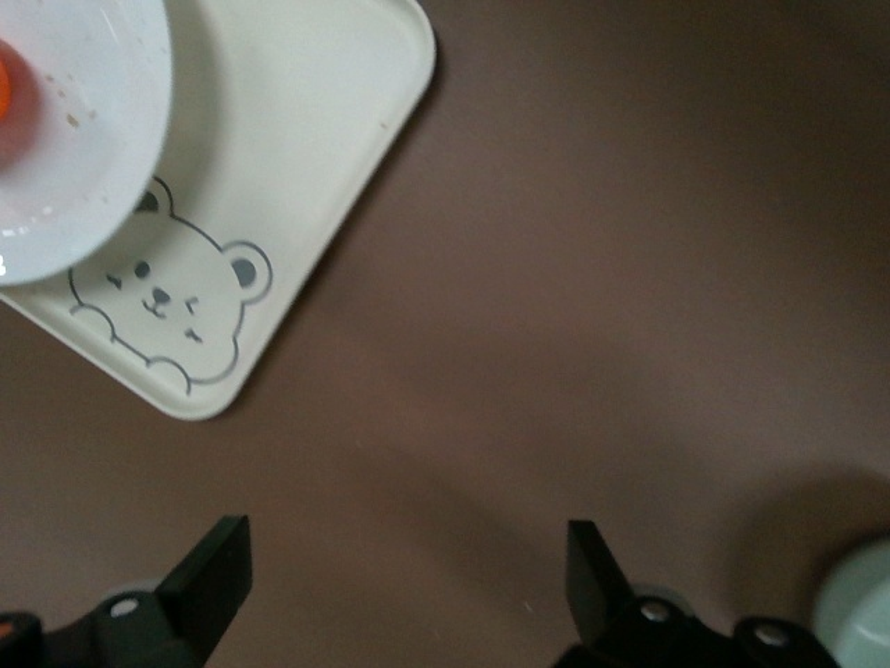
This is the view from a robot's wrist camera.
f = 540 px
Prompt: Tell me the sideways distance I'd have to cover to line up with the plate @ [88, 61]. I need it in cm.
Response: left 18 centimeters

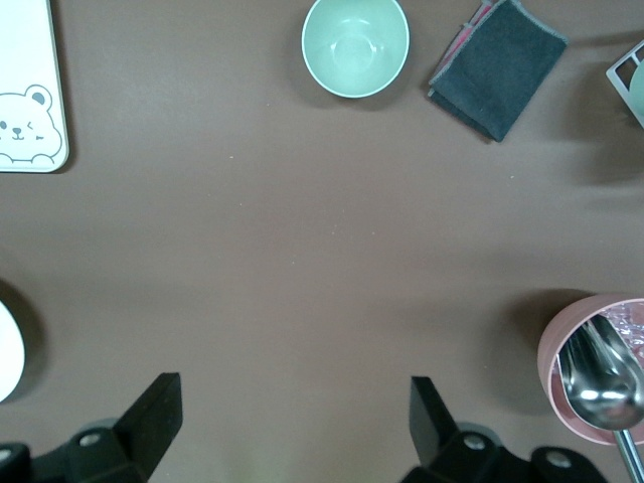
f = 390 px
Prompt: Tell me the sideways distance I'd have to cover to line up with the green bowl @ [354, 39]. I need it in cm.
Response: right 5 centimeters

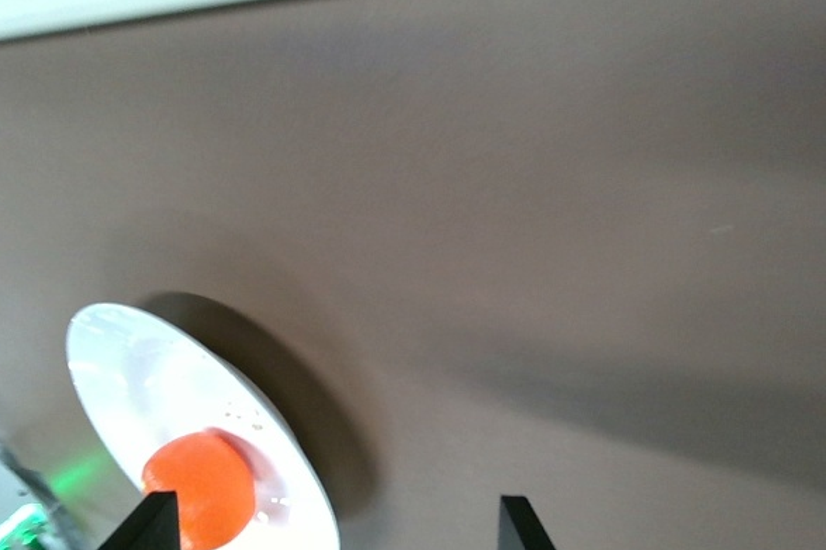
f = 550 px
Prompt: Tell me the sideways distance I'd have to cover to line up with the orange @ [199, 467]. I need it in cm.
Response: left 10 centimeters

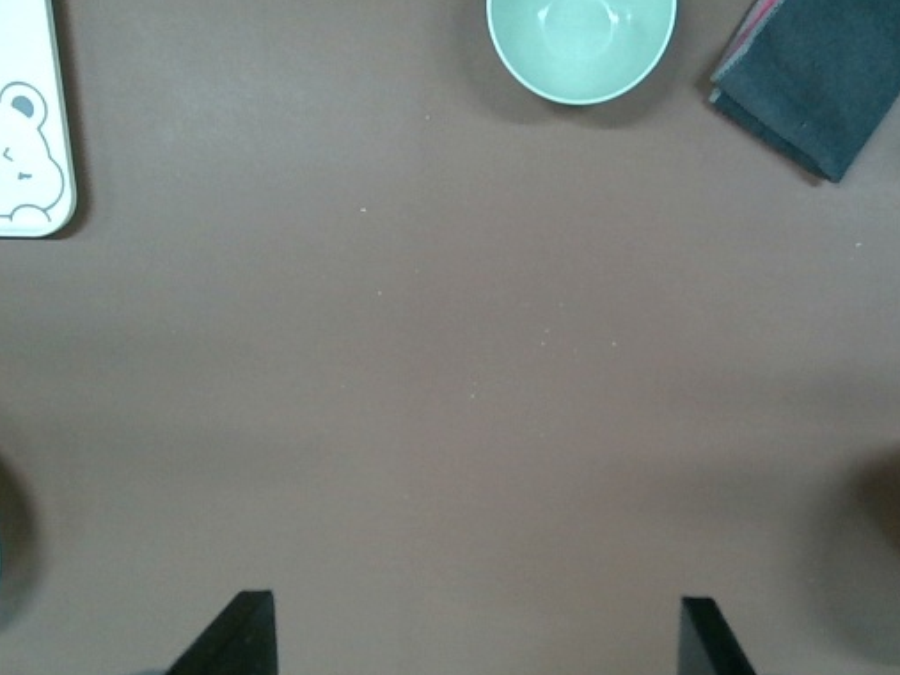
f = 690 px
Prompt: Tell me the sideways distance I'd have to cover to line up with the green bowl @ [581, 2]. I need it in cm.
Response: right 5 centimeters

